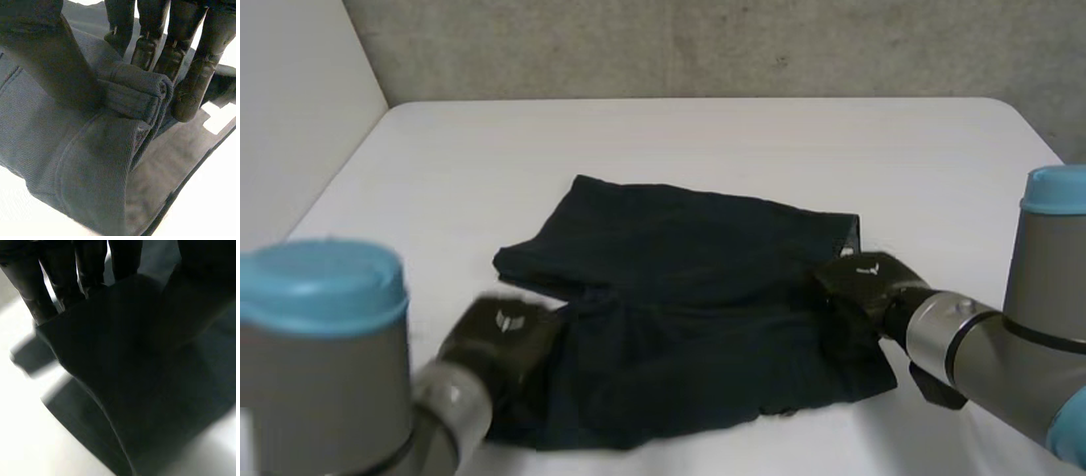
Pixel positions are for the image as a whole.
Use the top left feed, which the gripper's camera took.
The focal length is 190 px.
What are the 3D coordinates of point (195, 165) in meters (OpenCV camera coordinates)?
(0.068, 0.041, 0.166)

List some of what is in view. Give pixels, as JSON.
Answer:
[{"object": "shorts", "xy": [67, 147]}]

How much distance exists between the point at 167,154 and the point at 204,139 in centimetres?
4.7

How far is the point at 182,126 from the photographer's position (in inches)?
7.87

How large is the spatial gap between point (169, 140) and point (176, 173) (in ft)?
0.12

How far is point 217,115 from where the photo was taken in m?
0.22

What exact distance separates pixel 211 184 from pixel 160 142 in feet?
0.17

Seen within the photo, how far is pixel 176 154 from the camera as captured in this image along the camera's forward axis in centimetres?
17.2

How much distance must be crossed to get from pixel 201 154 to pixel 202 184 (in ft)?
0.10

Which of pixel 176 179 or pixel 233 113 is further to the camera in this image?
pixel 233 113

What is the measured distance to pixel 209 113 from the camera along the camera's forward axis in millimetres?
220

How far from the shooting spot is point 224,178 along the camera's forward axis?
6.31 inches

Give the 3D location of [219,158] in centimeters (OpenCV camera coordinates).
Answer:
(9.4, 3.7, 17.5)

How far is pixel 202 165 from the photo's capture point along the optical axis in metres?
0.17

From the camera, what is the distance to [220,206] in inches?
5.68

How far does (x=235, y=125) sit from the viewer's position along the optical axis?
0.21m
